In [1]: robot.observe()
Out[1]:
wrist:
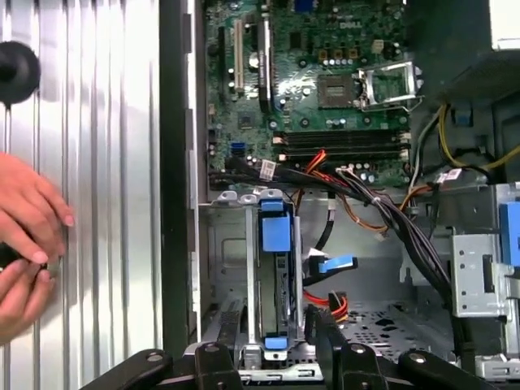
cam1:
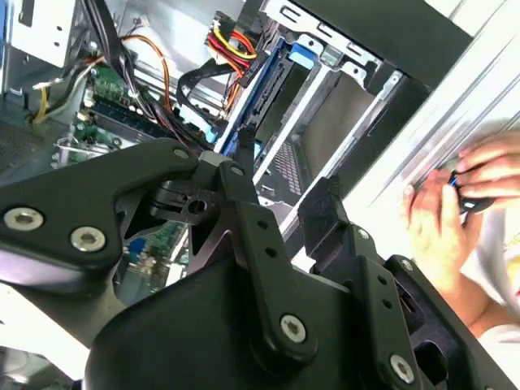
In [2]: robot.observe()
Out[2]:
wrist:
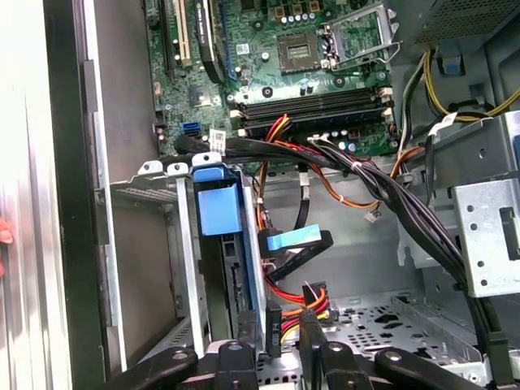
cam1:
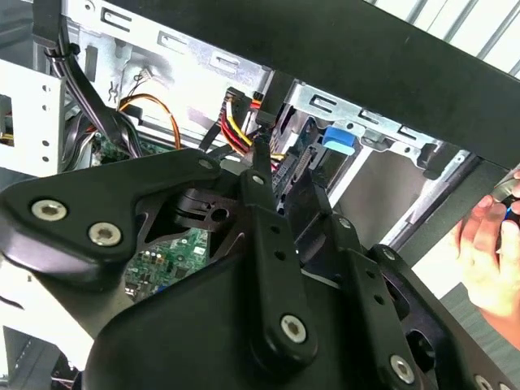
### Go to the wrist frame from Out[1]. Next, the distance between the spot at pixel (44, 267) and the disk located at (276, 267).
~0.31 m

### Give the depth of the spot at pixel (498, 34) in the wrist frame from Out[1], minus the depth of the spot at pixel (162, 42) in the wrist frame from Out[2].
-0.09 m

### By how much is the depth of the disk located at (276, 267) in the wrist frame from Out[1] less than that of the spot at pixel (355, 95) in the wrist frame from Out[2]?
0.07 m

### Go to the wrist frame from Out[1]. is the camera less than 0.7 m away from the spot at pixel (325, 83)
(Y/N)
Y

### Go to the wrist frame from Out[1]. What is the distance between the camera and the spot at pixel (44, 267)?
~0.39 m

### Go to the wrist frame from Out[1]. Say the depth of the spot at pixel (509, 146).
~0.37 m

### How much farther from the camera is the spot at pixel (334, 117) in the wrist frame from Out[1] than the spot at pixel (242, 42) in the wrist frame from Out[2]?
0.05 m

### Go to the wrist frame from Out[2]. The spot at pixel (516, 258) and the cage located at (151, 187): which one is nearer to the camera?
the spot at pixel (516, 258)

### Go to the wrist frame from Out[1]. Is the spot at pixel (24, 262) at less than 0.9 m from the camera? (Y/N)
Y

